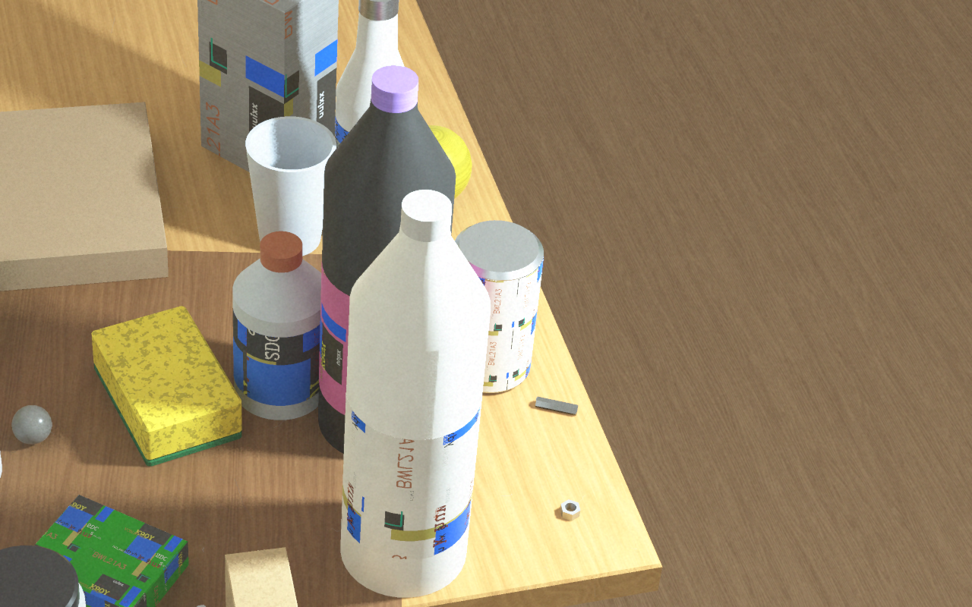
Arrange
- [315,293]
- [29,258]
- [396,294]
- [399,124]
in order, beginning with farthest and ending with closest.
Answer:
1. [29,258]
2. [315,293]
3. [399,124]
4. [396,294]

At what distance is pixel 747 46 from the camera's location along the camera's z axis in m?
3.332

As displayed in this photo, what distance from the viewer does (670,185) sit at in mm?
3054

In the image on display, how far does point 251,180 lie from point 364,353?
386mm

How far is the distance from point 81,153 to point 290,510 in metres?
0.401

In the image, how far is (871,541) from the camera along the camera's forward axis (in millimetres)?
2562

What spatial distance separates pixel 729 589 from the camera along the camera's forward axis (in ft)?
8.163

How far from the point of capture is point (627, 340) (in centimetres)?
280.0

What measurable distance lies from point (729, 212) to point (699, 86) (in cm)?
30.4

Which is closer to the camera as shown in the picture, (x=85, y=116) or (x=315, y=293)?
(x=315, y=293)

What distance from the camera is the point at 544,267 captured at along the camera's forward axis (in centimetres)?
289.9

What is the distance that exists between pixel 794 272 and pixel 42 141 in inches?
57.50

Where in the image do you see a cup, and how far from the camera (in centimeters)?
[289,176], 160.3 centimeters

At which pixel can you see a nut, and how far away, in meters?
[572, 507], 1.490 meters

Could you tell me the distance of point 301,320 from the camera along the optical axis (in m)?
1.476

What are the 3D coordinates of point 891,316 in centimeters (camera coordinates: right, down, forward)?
(56.0, 1.7, 287.5)

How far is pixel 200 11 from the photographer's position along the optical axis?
167.5 cm

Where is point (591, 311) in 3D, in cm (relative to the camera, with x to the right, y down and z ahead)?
(14.3, 1.1, 283.8)

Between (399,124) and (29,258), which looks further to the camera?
(29,258)
